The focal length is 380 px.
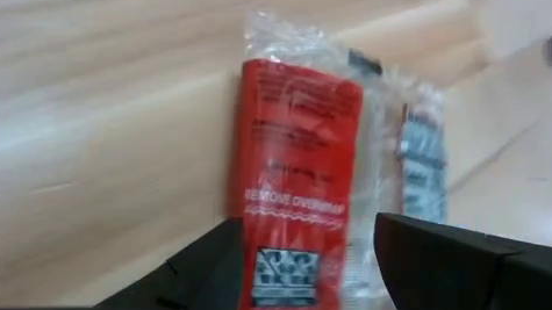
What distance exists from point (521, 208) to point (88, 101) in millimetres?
230

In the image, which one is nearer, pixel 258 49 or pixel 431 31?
pixel 258 49

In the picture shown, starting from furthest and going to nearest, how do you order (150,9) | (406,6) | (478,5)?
(478,5)
(406,6)
(150,9)

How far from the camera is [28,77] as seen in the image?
9.9cm

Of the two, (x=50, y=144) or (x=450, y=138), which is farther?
(x=450, y=138)

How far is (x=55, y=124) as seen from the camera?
101 mm

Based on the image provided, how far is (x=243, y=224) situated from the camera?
106mm

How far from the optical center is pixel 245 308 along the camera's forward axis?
10.5 centimetres

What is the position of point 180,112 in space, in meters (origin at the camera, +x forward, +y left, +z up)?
(0.120, 0.030, 0.014)

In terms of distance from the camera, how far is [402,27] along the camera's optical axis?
0.18 metres

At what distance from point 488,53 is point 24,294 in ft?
0.78

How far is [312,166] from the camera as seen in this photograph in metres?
0.12

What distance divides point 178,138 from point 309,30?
6.9 cm

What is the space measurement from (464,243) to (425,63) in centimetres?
13.3

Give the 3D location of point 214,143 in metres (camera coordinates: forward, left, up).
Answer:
(0.125, 0.020, 0.004)

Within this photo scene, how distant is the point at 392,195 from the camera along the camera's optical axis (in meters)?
0.14

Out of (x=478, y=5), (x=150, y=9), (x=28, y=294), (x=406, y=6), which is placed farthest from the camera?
(x=478, y=5)

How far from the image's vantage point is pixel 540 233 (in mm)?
226

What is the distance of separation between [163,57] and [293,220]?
65 millimetres

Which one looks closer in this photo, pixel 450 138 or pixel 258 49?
pixel 258 49

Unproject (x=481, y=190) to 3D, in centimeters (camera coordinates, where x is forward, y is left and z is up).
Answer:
(19.9, -10.9, -1.9)

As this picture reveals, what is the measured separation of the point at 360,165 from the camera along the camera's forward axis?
133 millimetres

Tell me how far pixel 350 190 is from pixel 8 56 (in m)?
0.11
